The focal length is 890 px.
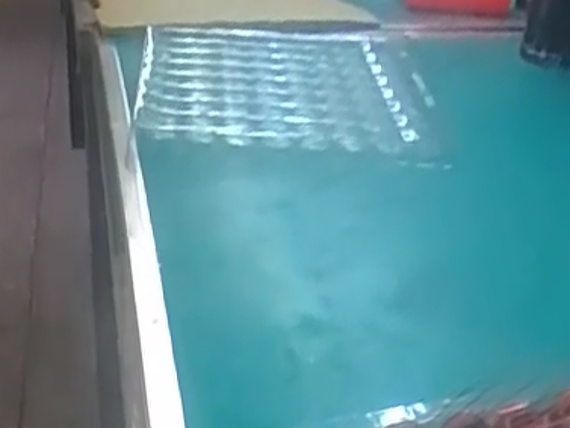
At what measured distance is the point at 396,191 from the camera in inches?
30.19

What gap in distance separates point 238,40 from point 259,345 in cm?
54.7

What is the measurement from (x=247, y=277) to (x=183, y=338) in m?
0.07

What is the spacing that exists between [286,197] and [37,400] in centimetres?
99.5

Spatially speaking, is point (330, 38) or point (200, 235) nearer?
point (200, 235)

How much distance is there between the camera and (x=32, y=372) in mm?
1610

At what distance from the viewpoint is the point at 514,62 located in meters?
1.12

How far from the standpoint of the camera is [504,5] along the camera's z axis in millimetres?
1329

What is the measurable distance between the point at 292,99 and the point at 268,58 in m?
0.13

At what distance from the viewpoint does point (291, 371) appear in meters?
0.52

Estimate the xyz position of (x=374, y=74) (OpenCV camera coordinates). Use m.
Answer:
(0.096, -0.150, 0.968)

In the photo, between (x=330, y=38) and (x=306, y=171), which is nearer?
(x=306, y=171)

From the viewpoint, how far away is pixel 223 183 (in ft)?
2.45

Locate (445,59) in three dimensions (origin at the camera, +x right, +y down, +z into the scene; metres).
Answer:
(0.186, -0.179, 1.046)

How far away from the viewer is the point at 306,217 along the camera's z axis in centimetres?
69.6

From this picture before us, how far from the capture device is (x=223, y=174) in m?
0.76

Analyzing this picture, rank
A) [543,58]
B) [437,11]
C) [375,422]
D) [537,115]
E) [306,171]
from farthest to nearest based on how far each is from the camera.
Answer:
[437,11] → [543,58] → [537,115] → [306,171] → [375,422]

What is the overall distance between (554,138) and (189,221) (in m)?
0.48

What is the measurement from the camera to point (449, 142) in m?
0.85

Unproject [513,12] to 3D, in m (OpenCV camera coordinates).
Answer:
(0.318, -0.280, 1.259)

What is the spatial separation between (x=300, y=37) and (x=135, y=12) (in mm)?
429

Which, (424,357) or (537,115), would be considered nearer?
(424,357)

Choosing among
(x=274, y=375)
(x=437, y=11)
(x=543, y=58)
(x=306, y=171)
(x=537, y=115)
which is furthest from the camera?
(x=437, y=11)
